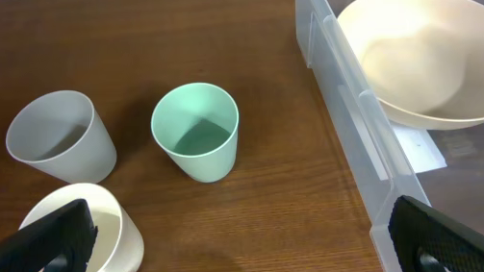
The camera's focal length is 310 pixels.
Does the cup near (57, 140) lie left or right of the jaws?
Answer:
From what I can see, left.
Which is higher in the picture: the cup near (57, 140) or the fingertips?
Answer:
In the picture, the cup near (57, 140) appears higher than the fingertips.
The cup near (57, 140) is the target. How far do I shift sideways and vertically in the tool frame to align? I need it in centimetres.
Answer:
Shift 19.8 centimetres to the left and 10.6 centimetres down.
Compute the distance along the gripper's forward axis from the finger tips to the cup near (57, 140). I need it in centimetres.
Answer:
The cup near (57, 140) is 20.6 centimetres ahead.
